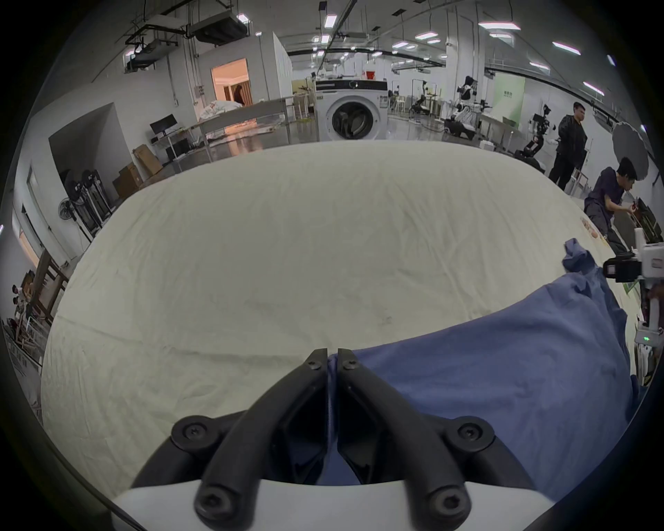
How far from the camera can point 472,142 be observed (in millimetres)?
3092

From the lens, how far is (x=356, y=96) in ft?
3.820

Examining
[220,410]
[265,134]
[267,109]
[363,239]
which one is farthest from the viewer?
[265,134]

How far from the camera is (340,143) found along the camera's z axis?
0.534 metres

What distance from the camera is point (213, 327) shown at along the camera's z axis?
0.548 feet

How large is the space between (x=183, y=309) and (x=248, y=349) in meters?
0.104

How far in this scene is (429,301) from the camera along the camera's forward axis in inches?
6.91

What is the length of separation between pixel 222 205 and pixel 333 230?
23.0 cm

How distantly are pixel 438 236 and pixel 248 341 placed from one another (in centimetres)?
25.4

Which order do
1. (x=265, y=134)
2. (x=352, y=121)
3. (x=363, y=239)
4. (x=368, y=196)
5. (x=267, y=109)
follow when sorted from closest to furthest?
(x=363, y=239) → (x=368, y=196) → (x=267, y=109) → (x=352, y=121) → (x=265, y=134)

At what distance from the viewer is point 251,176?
1.305ft

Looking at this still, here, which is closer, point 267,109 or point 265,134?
point 267,109

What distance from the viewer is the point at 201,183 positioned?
1.380 feet

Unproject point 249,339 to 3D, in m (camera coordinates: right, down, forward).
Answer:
(-0.075, 0.067, 0.160)

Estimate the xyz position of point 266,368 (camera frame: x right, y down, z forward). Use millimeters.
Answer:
(-55, 85, 144)

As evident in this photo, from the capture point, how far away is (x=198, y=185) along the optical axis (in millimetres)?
416

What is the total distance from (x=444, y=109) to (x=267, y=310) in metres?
7.349

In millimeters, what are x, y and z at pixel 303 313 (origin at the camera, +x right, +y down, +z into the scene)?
(-27, 44, 176)

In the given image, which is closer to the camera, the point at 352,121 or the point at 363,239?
the point at 363,239

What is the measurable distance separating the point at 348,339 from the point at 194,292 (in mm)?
183

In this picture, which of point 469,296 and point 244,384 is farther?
point 469,296

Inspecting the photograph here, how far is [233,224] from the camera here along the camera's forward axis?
0.904ft

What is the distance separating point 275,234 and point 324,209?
0.083m
